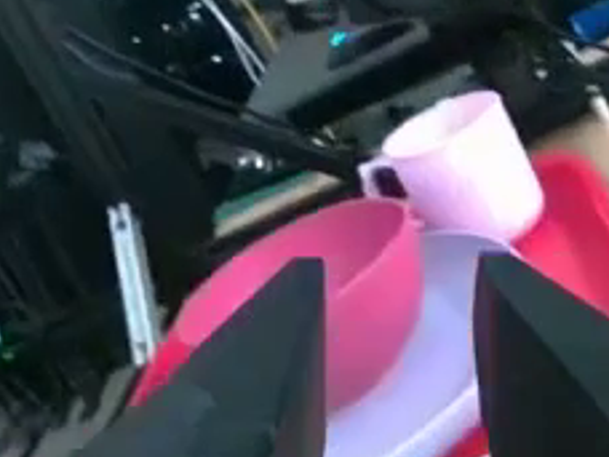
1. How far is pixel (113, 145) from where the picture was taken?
Approximately 80.0cm
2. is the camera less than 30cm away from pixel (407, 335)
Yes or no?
No
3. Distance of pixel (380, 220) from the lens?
Approximately 53.5cm
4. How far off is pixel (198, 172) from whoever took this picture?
Approximately 88.2cm
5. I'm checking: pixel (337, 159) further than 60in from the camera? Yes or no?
No
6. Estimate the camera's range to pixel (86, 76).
Approximately 77.2cm
